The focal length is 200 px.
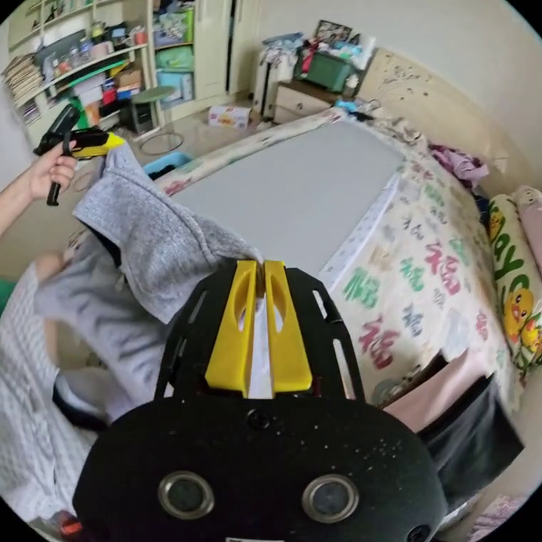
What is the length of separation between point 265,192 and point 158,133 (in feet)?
5.901

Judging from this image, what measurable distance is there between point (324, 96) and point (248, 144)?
1116 mm

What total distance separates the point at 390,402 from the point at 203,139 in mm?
2015

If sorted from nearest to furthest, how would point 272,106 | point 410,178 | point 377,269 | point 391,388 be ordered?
point 391,388, point 377,269, point 410,178, point 272,106

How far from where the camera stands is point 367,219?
0.584m

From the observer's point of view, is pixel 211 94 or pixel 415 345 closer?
pixel 415 345

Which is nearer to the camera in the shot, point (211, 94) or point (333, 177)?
point (333, 177)

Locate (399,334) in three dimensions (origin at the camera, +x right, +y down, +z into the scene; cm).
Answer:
(32.2, 15.9, 42.6)

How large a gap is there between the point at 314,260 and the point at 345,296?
116mm

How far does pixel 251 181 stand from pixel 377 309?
507 mm

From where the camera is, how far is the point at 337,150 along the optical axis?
76.9cm

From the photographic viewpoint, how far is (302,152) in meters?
0.713

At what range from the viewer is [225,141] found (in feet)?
4.782

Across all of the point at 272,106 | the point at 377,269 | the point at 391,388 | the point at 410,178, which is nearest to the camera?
the point at 391,388

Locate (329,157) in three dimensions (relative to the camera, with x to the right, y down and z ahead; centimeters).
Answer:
(25.1, -47.1, 73.0)

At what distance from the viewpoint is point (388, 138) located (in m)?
1.020

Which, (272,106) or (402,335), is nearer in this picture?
(402,335)

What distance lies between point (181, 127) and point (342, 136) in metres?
1.604

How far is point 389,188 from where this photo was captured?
0.705 metres

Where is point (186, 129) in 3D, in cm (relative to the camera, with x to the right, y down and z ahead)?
(-81.0, -136.9, 152.5)

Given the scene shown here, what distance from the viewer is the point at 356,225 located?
564mm

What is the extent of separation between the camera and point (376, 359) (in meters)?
0.393

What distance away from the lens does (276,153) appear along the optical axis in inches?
26.76
